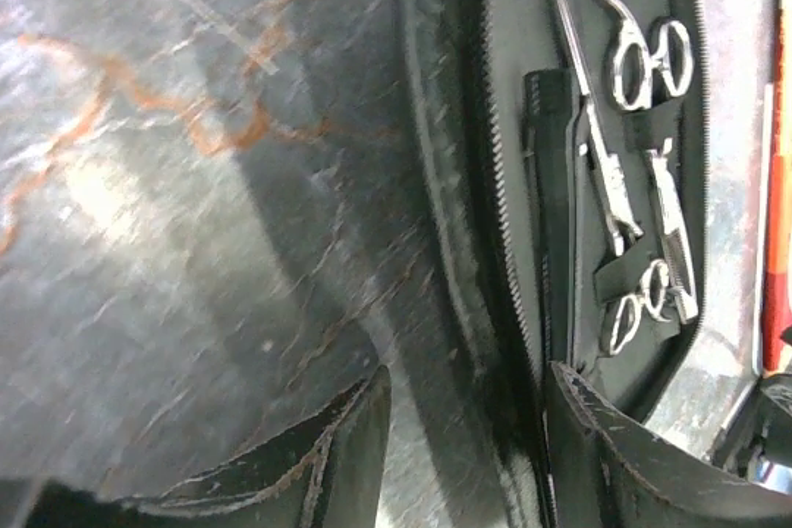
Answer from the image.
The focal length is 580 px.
**Question:** What's the remaining forward stroke to the black stick seen at column 540, row 172? I need it in millimeters. Tell me briefly.
**Answer:** Estimated 57 millimetres.

**Question:** Relative to my gripper, is the black stick seen at column 540, row 172 on the left or the right? Tell me briefly.
**Answer:** Right, I think.

